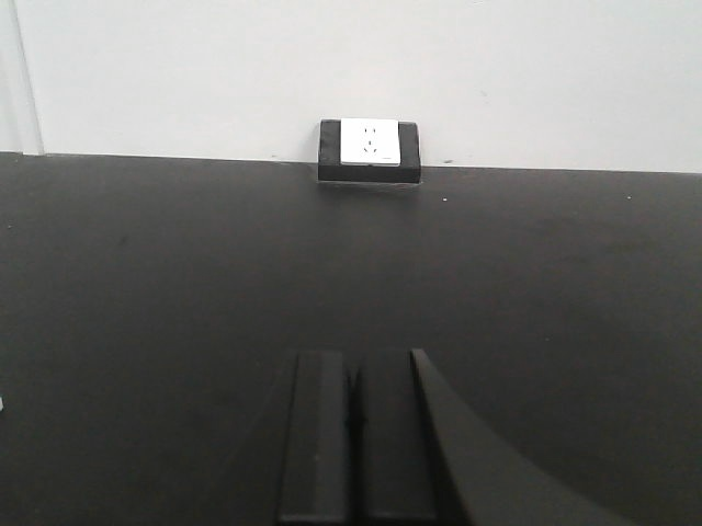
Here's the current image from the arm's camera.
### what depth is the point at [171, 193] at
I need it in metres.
0.711 m

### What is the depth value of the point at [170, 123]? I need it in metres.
0.832 m

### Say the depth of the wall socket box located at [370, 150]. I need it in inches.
31.0 in

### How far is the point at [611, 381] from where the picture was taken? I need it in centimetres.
39.6 cm

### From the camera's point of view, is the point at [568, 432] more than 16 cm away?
yes

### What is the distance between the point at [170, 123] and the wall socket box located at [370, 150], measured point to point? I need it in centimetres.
31.1 cm

